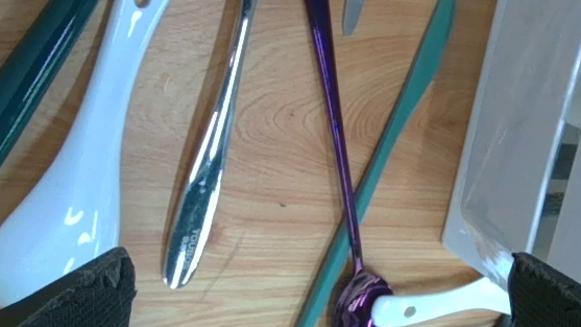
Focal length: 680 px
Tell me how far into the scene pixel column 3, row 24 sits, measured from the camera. 21.5cm
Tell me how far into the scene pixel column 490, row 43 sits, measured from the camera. 31.2cm
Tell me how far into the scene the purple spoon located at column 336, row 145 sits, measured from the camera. 29.0cm
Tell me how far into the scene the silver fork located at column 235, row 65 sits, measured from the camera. 25.4cm
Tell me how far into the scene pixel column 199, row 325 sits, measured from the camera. 29.3cm
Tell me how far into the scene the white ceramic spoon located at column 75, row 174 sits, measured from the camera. 22.8cm
